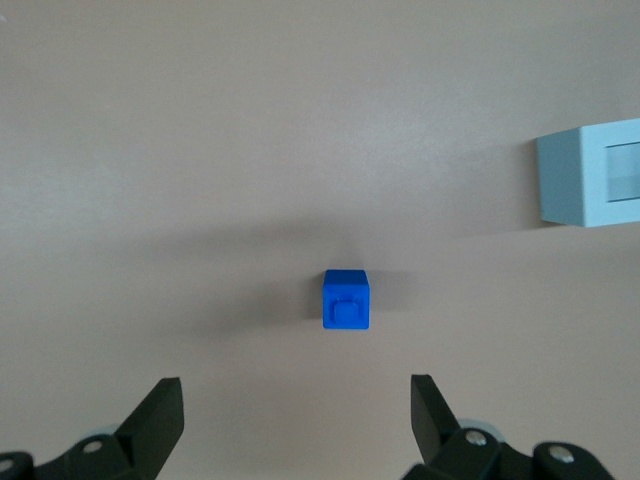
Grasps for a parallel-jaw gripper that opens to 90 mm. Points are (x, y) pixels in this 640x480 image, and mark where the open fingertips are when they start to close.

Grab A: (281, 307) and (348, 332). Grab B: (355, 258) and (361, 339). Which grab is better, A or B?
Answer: B

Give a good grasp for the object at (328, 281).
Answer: [[314, 299], [378, 299]]

